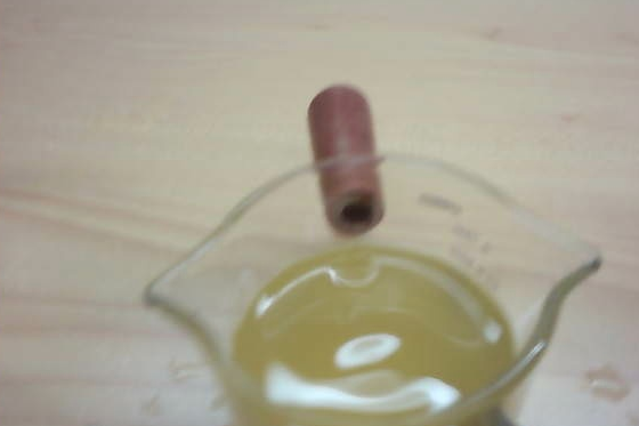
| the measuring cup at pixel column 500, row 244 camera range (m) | 0.166 |
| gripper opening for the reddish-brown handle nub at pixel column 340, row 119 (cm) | 1.4 |
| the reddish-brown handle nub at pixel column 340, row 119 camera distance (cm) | 13.6 |
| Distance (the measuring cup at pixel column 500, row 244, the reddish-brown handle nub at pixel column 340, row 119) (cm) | 6.7 |
